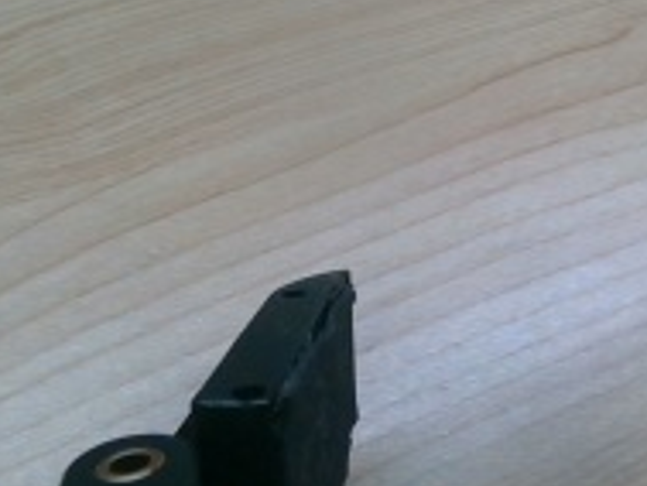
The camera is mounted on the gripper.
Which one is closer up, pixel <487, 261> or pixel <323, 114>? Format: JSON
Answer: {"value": "pixel <487, 261>"}
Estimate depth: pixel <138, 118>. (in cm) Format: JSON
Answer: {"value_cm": 16.4}
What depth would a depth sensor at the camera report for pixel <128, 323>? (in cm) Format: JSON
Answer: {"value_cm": 13.5}
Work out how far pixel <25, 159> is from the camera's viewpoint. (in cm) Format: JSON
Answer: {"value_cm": 15.8}
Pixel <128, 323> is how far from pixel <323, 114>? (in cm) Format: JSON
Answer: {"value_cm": 6.0}
